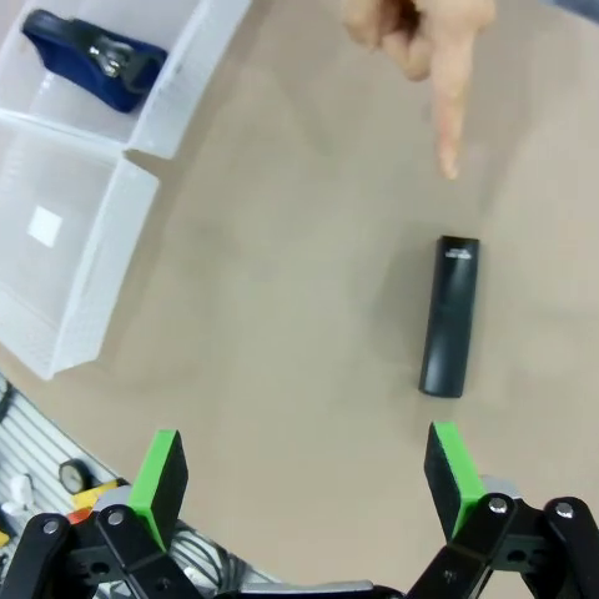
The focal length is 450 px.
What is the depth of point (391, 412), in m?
0.35
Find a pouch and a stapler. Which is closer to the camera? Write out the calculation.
Pouch: pixel (92, 56), depth: about 33.0 cm
Stapler: pixel (449, 316), depth: about 29.8 cm
Comparison: 29.8 < 33.0
Answer: stapler
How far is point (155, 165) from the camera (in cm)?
40.9
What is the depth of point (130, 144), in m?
0.34
